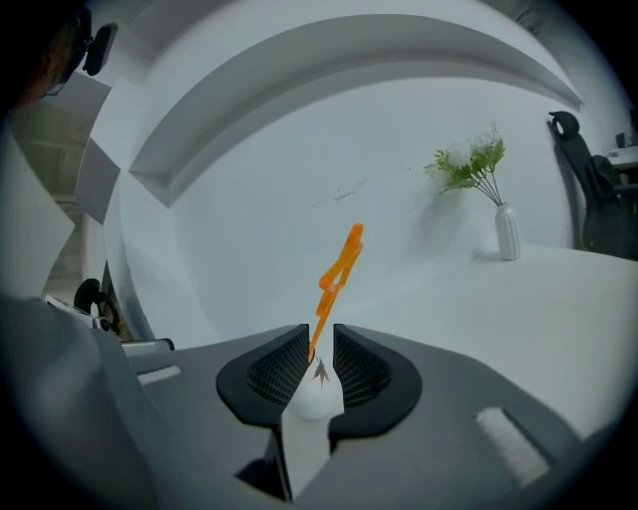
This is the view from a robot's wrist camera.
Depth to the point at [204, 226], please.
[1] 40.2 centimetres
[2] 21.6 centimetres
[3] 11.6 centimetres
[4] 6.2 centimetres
[1] 40.2 centimetres
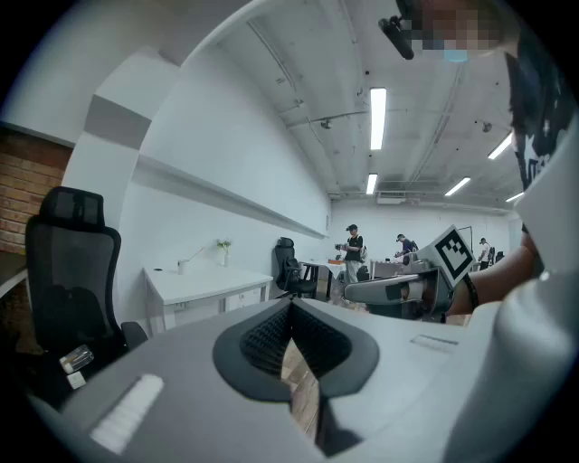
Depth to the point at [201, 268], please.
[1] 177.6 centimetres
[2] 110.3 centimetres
[2] 110.3 centimetres
